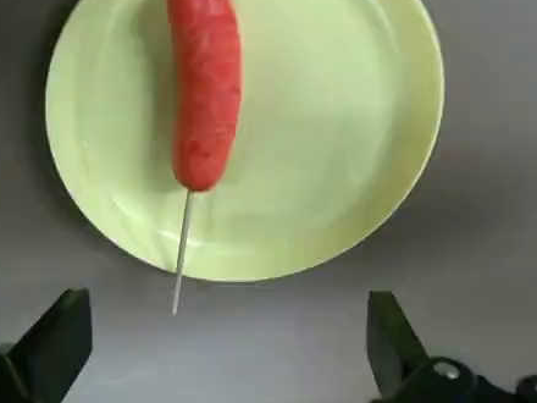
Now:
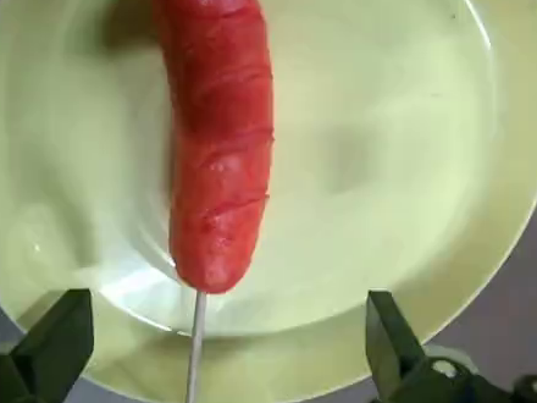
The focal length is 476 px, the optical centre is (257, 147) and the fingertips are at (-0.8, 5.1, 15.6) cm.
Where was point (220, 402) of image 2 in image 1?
[204, 273]
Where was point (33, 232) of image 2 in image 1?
[89, 145]
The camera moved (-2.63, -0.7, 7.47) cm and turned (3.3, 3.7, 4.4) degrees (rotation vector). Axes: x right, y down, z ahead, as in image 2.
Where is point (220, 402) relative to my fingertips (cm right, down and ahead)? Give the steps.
Same point in image 1: (204, 273)
Lens distortion: small
Without the rotation = (204, 273) rotated by (-3.3, -3.7, -4.4) degrees = (183, 309)
Parallax in y = 309 − 402 = -93 px
Pixels from centre = 309 − 147 = 162 px
Depth = (focal length × move down − pixels from centre × move ahead) / parallax = (476 × (-0.7) − 162 × 7.47) / (-93) = (-333.2 − 1210.14) / (-93) = -1543.34 / (-93) = 16.6 cm
Right of the camera = (x − centre x) × depth / focal length = (220 − 257) × 16.6 / 476 = -1.3 cm
Down from the camera = (y − centre y) × depth / focal length = (402 − 147) × 16.6 / 476 = 8.9 cm
Offset = (right, down, depth) − fingertips = (-1.3, 8.9, 16.6) − (-0.8, 5.1, 15.6) = (-0.5, 3.8, 1.0) cm
Between the fingers? no
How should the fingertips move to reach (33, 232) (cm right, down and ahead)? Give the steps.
Same point in image 1: (89, 145)
Lens distortion: small
Without the rotation = (89, 145) rotated by (-3.3, -3.7, -4.4) degrees = (55, 187)
Parallax in y = 187 − 232 = -45 px
Pixels from centre = 187 − 147 = 40 px
Depth = (focal length × move down − pixels from centre × move ahead) / parallax = (476 × (-0.7) − 40 × 7.47) / (-45) = (-333.2 − 298.8) / (-45) = -632 / (-45) = 14.0 cm
Right of the camera = (x − centre x) × depth / focal length = (33 − 257) × 14.0 / 476 = -6.6 cm
Down from the camera = (y − centre y) × depth / focal length = (232 − 147) × 14.0 / 476 = 2.5 cm
Offset = (right, down, depth) − fingertips = (-6.6, 2.5, 14.0) − (-0.8, 5.1, 15.6) = (-5.8, -2.6, -1.6) cm
Between the fingers? no
